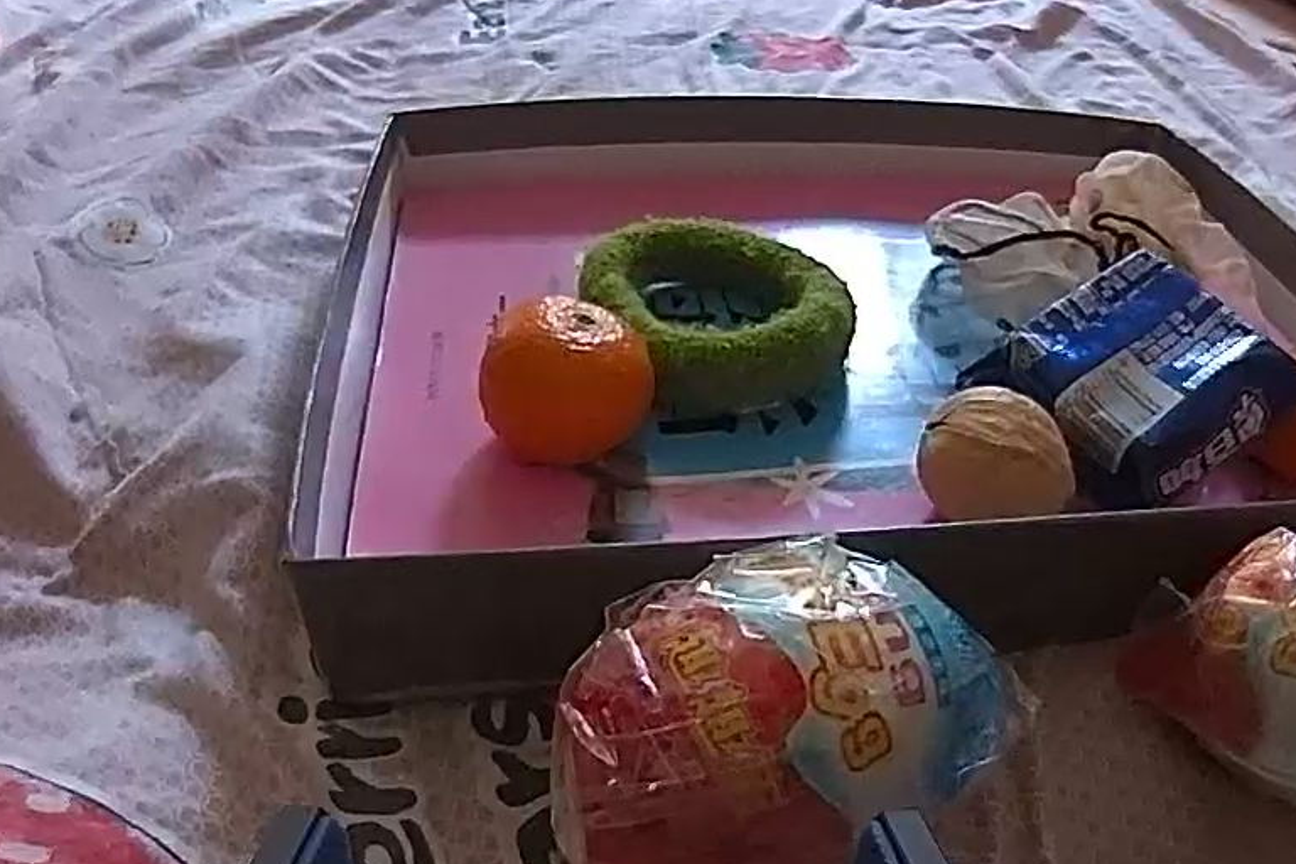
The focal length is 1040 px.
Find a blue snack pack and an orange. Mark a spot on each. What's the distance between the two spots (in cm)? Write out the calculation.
Blue snack pack: at (1156, 380), depth ≈ 21.5 cm
Orange: at (566, 380), depth ≈ 22.4 cm
Offset across the image ≈ 13.6 cm
Depth offset = 22.4 - 21.5 = 0.9 cm
Distance = sqrt(offset across the image^2 + depth offset^2) = sqrt(13.6^2 + 0.9^2) = 13.6 cm
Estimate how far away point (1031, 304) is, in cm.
26.7
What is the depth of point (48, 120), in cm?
37.7
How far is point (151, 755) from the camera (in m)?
0.178
